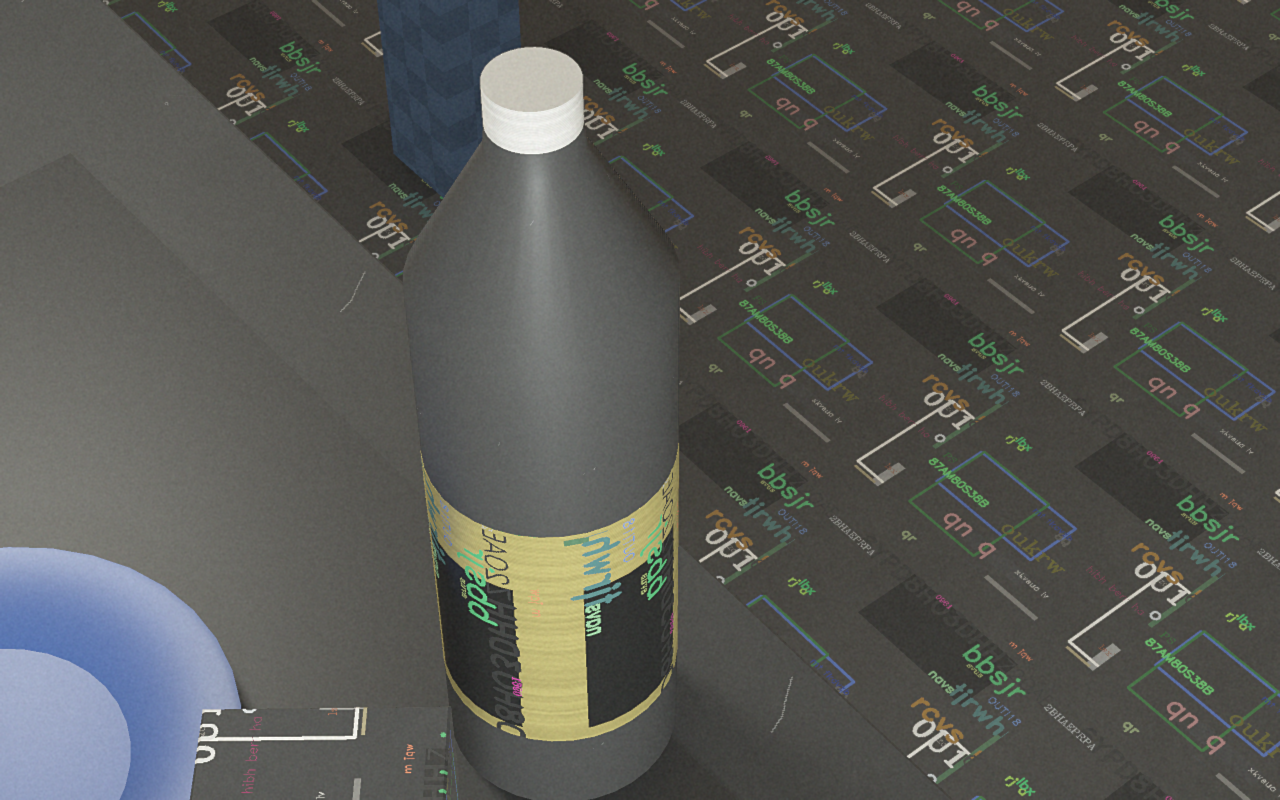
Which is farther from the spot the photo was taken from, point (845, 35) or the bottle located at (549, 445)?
Point (845, 35) lies farther out.
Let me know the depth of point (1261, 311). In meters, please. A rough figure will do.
Somewhere near 2.28 meters.
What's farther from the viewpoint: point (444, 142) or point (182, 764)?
Point (444, 142) is further.
